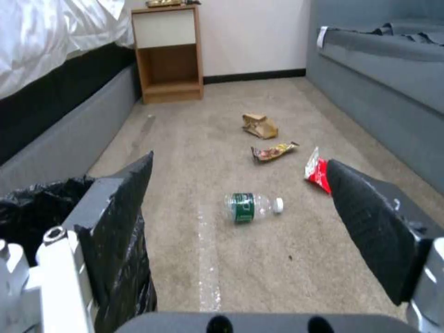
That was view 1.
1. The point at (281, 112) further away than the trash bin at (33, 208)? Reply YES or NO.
YES
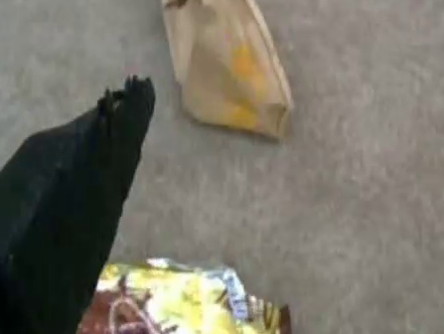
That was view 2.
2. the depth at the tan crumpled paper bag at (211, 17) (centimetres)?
30
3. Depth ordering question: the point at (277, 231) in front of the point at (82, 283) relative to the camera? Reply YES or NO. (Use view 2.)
NO
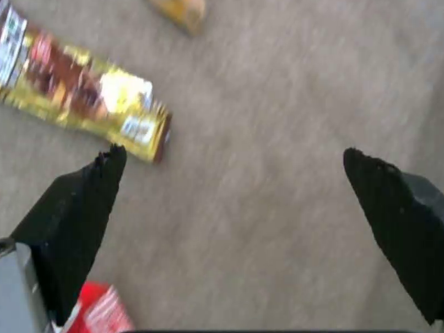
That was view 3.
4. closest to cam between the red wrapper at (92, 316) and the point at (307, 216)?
red wrapper at (92, 316)
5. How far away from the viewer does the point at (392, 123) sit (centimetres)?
38
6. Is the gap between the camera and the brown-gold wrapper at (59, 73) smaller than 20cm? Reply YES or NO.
NO
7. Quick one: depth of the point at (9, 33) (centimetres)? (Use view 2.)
39
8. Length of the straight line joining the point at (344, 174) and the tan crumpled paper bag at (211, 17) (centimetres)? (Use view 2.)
12
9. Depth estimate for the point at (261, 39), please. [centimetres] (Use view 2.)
32
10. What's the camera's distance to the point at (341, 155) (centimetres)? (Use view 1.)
91
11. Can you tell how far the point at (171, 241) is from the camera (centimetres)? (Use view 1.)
64
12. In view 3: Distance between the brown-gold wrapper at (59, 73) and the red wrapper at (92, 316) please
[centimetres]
18
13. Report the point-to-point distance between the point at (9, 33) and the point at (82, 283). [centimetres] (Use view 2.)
34
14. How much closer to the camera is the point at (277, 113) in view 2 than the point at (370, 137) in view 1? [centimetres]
69
